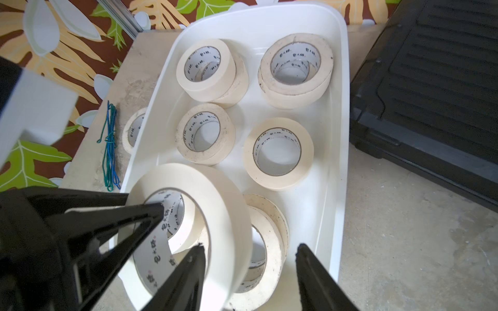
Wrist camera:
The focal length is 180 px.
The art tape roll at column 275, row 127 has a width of 11 cm.
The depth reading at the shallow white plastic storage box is 36 cm.
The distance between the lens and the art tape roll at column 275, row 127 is 30 cm.
